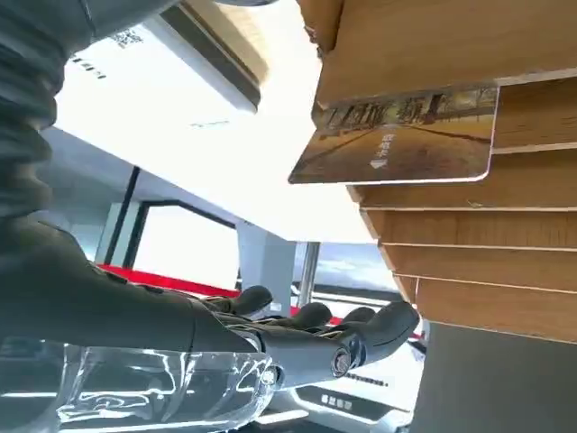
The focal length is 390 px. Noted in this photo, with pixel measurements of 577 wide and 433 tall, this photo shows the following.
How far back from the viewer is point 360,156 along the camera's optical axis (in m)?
0.106

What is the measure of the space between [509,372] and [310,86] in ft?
0.792

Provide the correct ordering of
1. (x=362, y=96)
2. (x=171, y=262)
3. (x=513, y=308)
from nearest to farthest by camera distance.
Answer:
(x=362, y=96)
(x=513, y=308)
(x=171, y=262)

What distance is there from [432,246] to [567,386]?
0.156 metres

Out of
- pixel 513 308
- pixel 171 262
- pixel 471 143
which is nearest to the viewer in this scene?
pixel 471 143

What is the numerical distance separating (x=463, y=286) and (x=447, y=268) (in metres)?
0.025

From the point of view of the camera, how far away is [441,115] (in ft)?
0.339

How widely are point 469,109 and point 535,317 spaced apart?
0.424ft

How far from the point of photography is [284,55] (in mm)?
241

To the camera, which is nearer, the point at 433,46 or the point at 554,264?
the point at 433,46

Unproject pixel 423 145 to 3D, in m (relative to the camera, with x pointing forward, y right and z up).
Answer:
(0.098, 0.035, 0.018)

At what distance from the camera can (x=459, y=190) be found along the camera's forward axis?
0.473 ft

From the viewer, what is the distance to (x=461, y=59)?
0.108 metres

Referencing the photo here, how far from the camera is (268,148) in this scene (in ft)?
1.238

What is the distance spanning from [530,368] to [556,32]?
240 millimetres

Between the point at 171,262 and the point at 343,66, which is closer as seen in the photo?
the point at 343,66

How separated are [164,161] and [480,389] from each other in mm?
386

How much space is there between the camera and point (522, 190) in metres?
0.132

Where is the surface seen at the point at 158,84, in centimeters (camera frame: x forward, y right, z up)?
(24.6, -7.9, 8.1)

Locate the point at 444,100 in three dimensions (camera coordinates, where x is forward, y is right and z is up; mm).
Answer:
(107, 44, 33)

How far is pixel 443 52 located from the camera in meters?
0.111

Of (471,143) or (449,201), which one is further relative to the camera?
(449,201)

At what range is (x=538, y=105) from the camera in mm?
115
